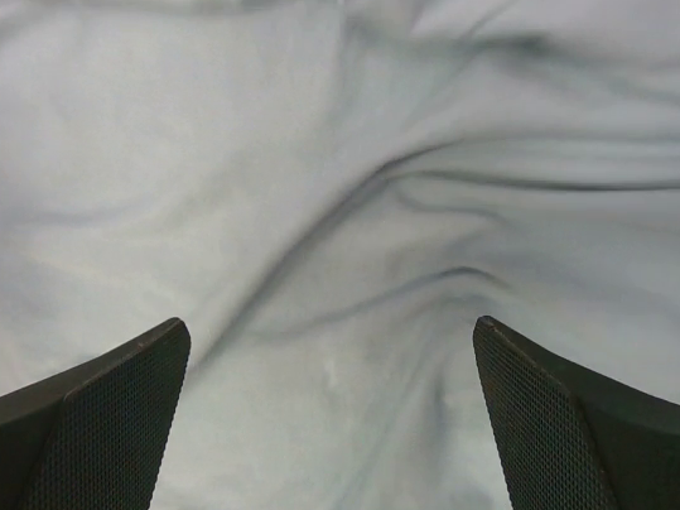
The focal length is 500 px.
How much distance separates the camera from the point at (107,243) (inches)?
11.5 in
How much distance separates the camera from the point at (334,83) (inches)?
9.3 in
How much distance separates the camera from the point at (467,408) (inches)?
9.3 in
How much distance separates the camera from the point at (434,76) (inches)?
8.7 in
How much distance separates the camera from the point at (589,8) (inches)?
7.7 in
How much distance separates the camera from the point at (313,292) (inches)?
10.0 in
